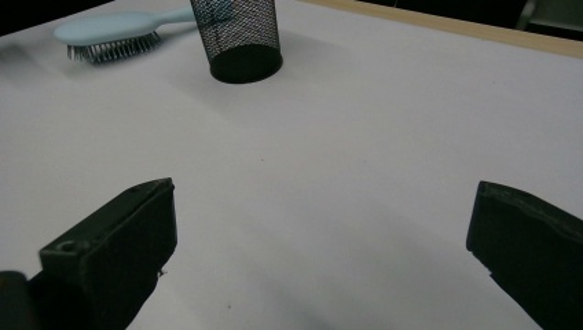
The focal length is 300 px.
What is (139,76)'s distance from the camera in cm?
35.1

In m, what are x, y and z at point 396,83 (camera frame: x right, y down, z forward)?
(0.103, -0.080, 0.291)

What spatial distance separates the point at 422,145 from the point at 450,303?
118 millimetres

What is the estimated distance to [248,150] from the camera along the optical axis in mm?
244

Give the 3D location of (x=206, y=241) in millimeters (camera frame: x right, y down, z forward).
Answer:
(-53, 49, 189)

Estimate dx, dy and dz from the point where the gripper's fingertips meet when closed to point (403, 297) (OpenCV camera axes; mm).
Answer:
(49, 62, 41)

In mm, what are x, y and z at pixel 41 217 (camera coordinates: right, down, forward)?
(-182, 39, 216)

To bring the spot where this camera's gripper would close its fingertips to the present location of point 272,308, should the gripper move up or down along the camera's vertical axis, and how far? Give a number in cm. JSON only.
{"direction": "down", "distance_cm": 6.9}

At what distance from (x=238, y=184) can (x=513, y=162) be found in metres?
0.195

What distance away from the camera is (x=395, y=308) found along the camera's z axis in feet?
0.494

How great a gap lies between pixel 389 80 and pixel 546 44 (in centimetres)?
22.3

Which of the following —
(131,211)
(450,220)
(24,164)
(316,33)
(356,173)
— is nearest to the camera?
(131,211)

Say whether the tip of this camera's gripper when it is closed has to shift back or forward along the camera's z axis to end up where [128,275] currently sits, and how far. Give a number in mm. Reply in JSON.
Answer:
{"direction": "back", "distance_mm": 46}

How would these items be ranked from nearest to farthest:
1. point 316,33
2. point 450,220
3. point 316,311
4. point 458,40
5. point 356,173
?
point 316,311 < point 450,220 < point 356,173 < point 458,40 < point 316,33

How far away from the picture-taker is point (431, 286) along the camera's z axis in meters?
0.156

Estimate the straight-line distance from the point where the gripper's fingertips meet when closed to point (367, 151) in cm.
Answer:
12.9

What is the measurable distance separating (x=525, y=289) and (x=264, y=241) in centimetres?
13.6

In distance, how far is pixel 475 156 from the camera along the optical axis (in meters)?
0.215

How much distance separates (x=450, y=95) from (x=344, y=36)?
0.532ft

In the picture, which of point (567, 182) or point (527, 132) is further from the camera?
point (527, 132)

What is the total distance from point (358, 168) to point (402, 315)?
0.333ft

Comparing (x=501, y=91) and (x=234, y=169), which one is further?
(x=501, y=91)

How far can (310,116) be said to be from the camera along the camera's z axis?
0.267 metres

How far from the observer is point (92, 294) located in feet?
0.184

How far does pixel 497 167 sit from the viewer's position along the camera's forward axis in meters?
0.206

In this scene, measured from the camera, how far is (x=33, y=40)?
0.462 meters

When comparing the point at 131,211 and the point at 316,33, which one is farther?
the point at 316,33
